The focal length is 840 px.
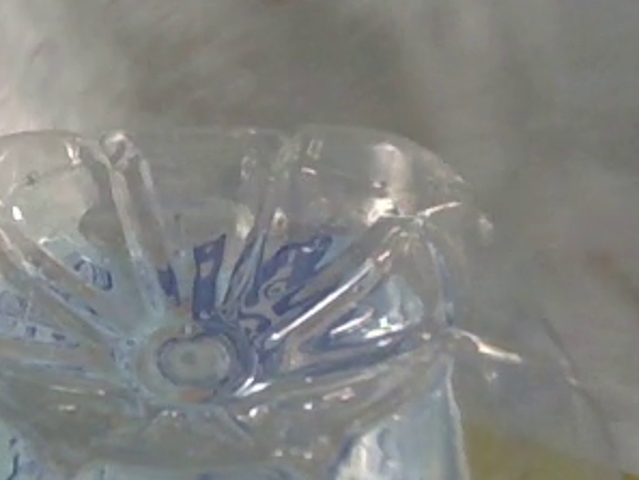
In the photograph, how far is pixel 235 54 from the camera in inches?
4.90

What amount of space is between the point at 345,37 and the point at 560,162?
38mm

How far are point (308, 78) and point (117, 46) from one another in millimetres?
29

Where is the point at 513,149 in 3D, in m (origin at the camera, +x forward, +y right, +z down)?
(0.132, 0.029, -0.014)

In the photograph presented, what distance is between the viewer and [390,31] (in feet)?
0.407

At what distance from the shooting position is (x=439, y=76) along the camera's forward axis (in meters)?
0.127

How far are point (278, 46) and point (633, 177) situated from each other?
0.058 metres

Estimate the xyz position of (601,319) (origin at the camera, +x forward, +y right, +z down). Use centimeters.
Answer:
(14.6, 4.5, 1.2)

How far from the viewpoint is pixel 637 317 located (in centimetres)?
14.6

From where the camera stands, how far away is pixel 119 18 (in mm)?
121

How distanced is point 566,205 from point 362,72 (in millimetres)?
38

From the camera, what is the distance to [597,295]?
5.68 inches

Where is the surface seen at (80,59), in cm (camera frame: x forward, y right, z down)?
(12.3, -3.6, -2.8)

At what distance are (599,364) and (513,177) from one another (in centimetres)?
3.7

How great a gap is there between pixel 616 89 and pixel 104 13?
0.251 feet

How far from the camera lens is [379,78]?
12.7 centimetres

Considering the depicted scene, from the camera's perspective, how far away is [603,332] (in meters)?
0.147

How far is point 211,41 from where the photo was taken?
4.85 inches
